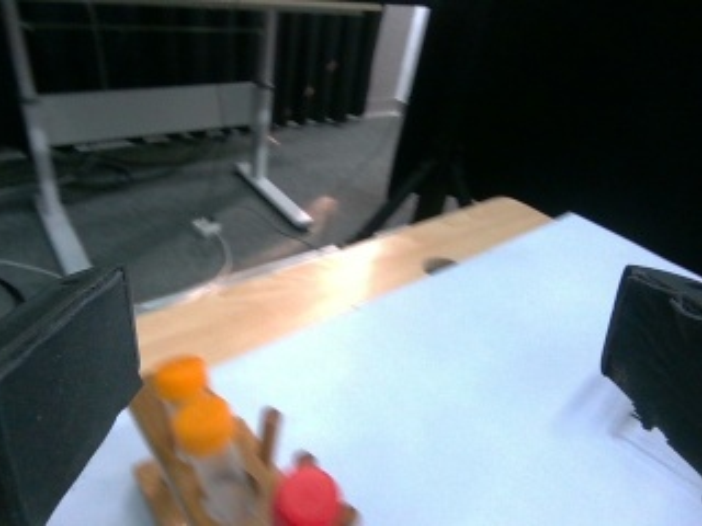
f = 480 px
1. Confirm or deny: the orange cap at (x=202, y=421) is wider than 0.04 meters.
no
